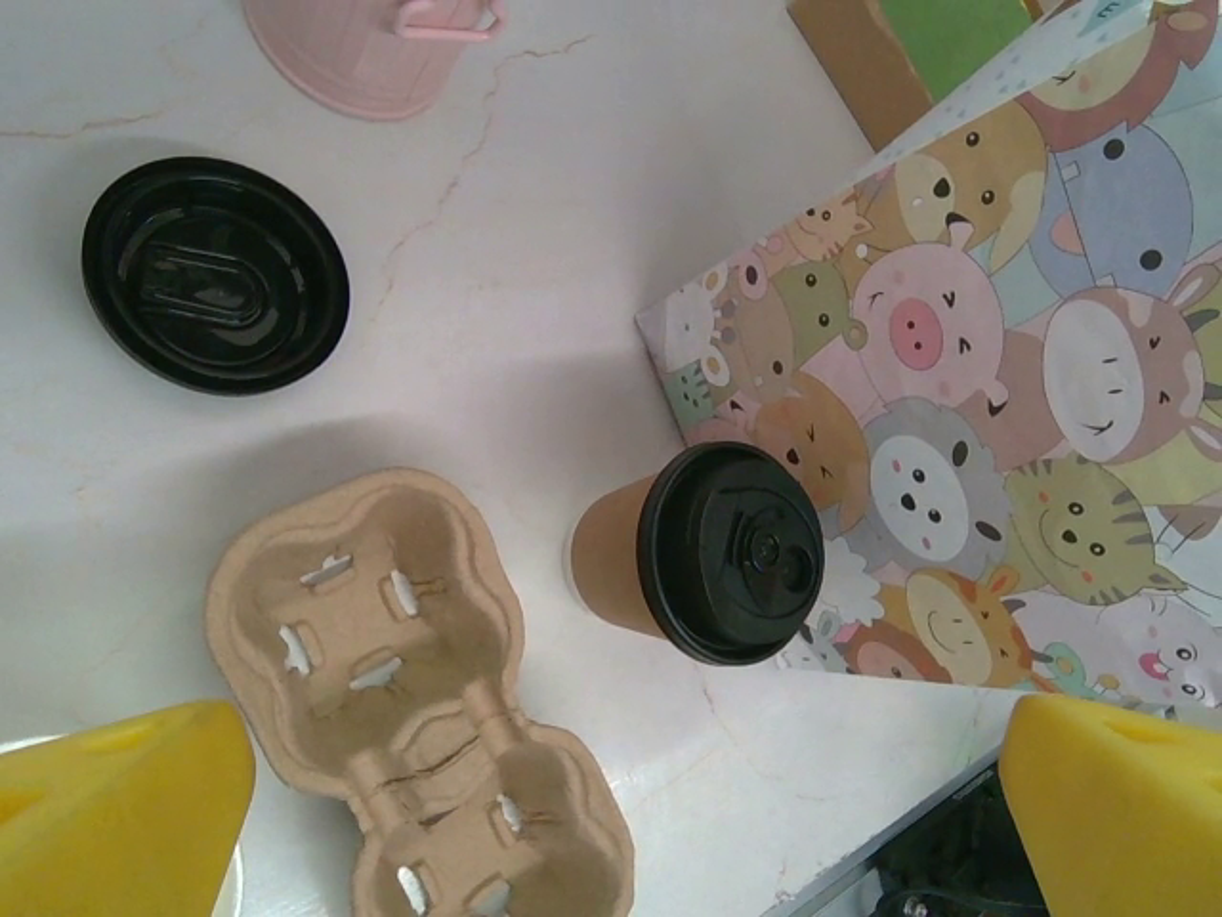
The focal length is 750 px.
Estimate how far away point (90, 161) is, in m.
0.278
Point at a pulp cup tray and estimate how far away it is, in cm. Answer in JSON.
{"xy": [411, 698], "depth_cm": 28.4}
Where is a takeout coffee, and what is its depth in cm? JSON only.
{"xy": [716, 554], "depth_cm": 27.7}
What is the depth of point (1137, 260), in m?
0.216
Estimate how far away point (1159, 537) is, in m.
0.230
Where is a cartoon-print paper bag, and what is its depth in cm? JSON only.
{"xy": [993, 421], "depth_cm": 26.5}
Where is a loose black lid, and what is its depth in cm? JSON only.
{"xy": [214, 274], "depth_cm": 28.7}
